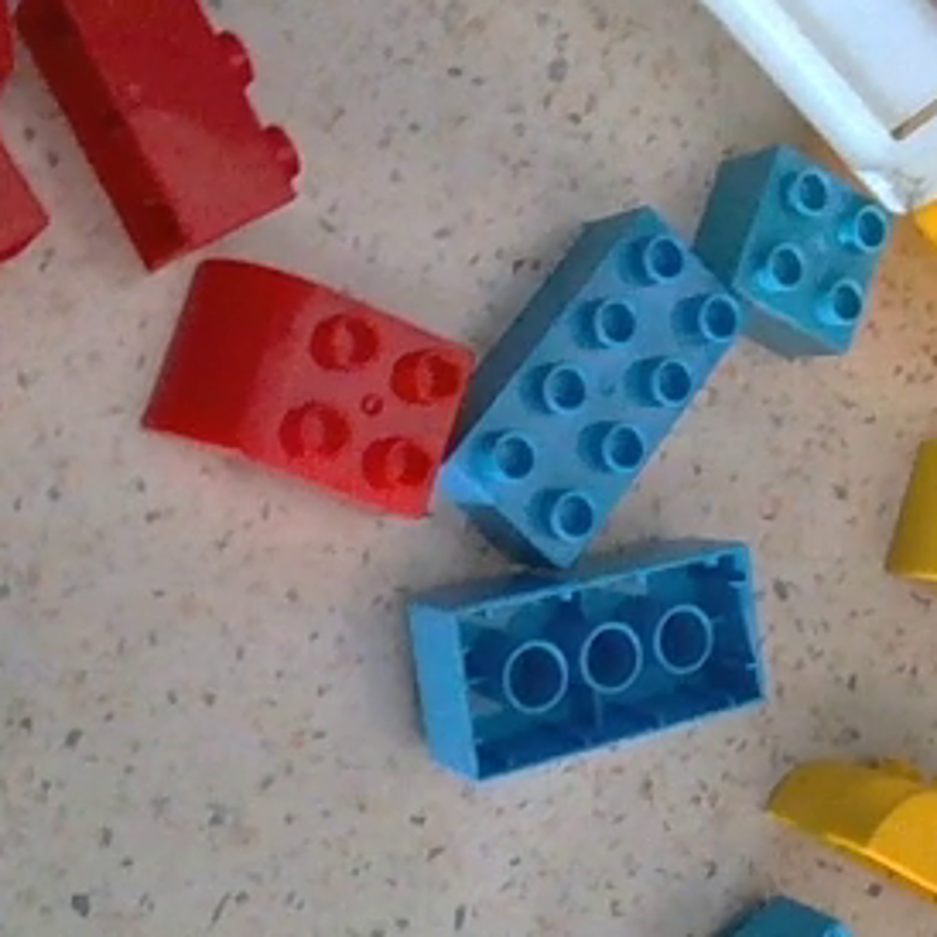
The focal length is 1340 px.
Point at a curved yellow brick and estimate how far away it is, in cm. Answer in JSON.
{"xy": [935, 836], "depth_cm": 26.4}
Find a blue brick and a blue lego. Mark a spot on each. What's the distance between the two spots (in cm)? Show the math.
Blue brick: at (576, 398), depth ~ 23.9 cm
Blue lego: at (538, 671), depth ~ 24.3 cm
Difference across the image ~ 5.0 cm
Depth difference = 24.3 - 23.9 = 0.4 cm
Total distance = sqrt(difference across the image**2 + depth difference**2) = sqrt(5.0**2 + 0.4**2) = 5.0 cm
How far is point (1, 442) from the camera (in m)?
0.220
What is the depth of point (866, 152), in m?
0.258
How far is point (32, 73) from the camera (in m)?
0.219
